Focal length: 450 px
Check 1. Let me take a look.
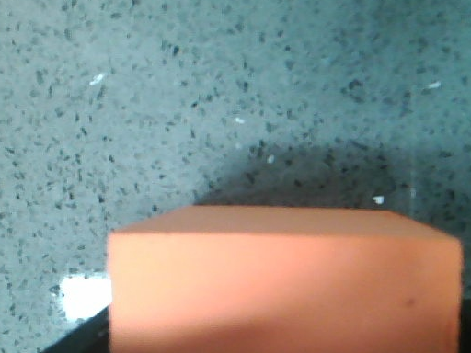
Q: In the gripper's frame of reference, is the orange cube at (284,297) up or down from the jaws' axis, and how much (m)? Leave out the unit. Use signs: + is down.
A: -0.028
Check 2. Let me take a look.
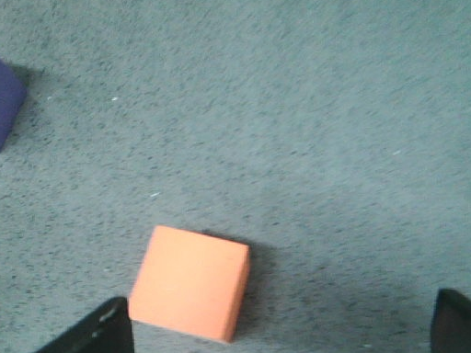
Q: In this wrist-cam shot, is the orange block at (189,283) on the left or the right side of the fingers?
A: left
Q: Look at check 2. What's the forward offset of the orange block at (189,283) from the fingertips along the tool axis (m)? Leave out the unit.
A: 0.146
